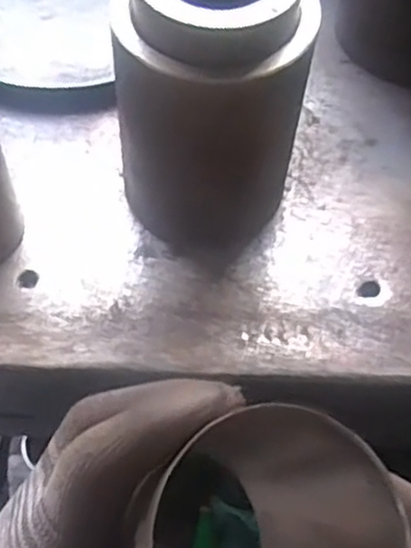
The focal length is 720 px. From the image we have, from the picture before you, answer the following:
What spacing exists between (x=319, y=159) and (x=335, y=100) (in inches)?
2.50

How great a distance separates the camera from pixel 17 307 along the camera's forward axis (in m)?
0.46

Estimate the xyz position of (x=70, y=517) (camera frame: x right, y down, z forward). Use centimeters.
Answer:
(-4.4, 7.9, 23.0)

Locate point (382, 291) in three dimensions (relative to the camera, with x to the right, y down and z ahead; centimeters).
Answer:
(11.5, 1.1, 47.5)

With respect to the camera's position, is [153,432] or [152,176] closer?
[153,432]

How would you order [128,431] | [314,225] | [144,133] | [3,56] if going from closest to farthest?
[128,431] < [144,133] < [314,225] < [3,56]

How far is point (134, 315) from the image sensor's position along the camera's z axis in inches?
18.16

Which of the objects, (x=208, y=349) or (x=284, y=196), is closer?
(x=208, y=349)

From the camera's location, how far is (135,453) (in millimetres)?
232

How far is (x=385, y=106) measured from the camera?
0.56 meters

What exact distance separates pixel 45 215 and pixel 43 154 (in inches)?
2.21

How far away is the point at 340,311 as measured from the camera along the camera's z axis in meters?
0.47

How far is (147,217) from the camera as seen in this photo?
0.49m

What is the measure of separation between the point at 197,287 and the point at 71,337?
3.45 inches

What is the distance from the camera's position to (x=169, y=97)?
16.83 inches

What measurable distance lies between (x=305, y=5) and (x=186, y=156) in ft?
0.38

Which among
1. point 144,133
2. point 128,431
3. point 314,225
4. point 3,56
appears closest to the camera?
point 128,431

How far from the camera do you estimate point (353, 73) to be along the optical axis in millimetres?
579

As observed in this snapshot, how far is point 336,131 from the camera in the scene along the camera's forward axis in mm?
547

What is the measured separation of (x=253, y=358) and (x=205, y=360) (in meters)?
0.03

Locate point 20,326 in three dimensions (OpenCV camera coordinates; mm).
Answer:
(-119, 34, 456)

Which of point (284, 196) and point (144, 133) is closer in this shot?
point (144, 133)

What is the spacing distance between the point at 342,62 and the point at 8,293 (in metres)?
0.32
